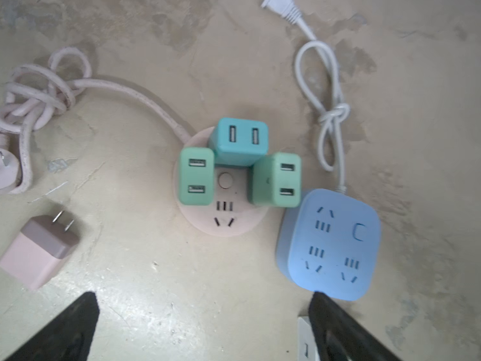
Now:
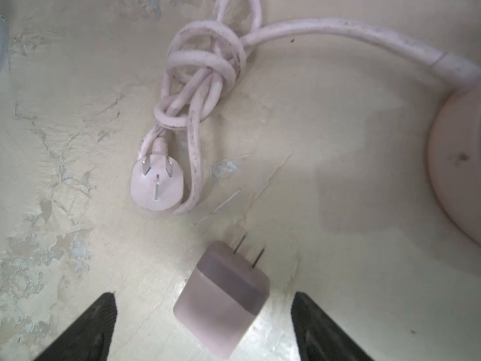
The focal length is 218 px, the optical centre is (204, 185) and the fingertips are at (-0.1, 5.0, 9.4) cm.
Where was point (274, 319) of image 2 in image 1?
[81, 265]
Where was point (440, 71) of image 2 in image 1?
[176, 133]
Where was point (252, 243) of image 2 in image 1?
[72, 217]
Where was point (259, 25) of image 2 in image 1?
[89, 75]
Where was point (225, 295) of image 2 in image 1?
[41, 249]
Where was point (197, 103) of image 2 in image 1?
[30, 119]
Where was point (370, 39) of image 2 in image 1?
[148, 106]
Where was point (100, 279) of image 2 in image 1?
out of view
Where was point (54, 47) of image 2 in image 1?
out of view
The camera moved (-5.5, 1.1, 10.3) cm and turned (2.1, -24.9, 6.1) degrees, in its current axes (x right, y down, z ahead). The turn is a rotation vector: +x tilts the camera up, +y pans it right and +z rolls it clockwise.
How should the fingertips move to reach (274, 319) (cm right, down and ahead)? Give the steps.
Match in image 1: (81, 265)
Lens distortion: small
With the camera's turn undone = (81, 265) rotated by (-2.1, 24.9, -6.1) degrees = (194, 271)
Shift in x = 194 - 274 = -80 px
Pixels from centre = 194 - 204 = -10 px
Depth = (focal length * move right - pixels from centre * move ahead) / shift = (218 * (-5.5) - (-10) * 10.3) / (-80) = (-1199 - (-103)) / (-80) = -1096 / (-80) = 13.7 cm
Right of the camera ~ 4.4 cm
Down from the camera ~ 7.9 cm
From the fingertips = (right, down, depth) - fingertips = (4.4, 7.9, 13.7) - (-0.1, 5.0, 9.4) = (4.5, 2.9, 4.3) cm
Would closing now pinch that exact spot? no
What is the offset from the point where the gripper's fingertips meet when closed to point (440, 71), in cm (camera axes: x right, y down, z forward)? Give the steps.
Match in image 1: (176, 133)
Lens distortion: small
With the camera's turn undone = (176, 133) rotated by (-2.1, 24.9, -6.1) degrees = (267, 138)
Shift in x = 267 - 440 = -173 px
Pixels from centre = 267 - 204 = 63 px
Depth = (focal length * move right - pixels from centre * move ahead) / shift = (218 * (-5.5) - 63 * 10.3) / (-173) = (-1199 - 648.9) / (-173) = -1847.9 / (-173) = 10.7 cm
Right of the camera ~ 11.7 cm
Down from the camera ~ -5.3 cm
From the fingertips = (right, down, depth) - fingertips = (11.7, -5.3, 10.7) - (-0.1, 5.0, 9.4) = (11.8, -10.3, 1.3) cm
Would closing now pinch that exact spot? no
